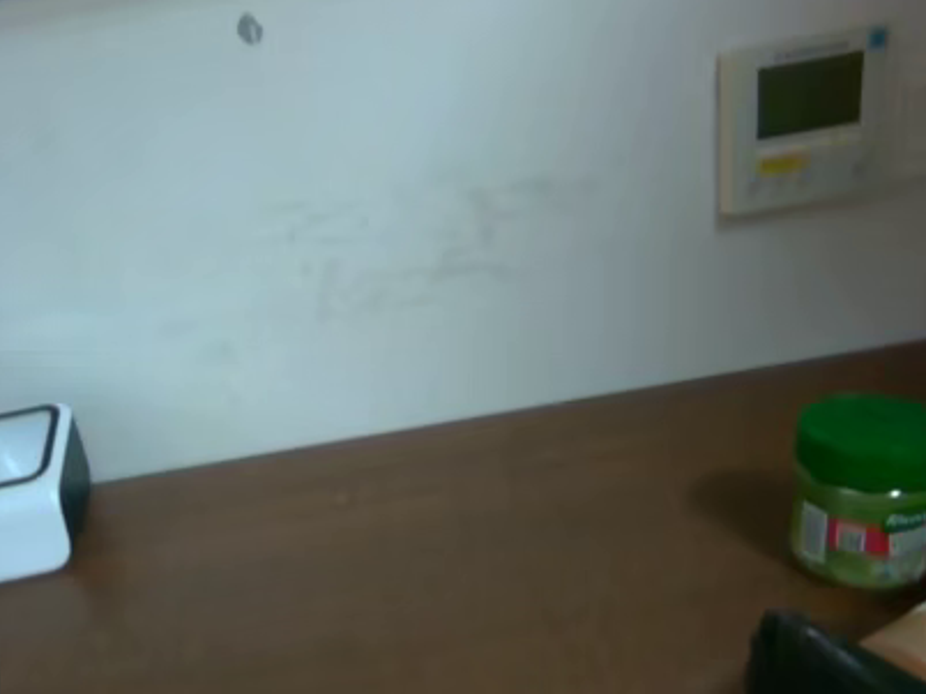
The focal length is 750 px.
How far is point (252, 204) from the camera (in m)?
0.587
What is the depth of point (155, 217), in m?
0.587
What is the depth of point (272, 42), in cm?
54.9
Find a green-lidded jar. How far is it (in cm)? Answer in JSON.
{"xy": [871, 448], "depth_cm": 35.2}
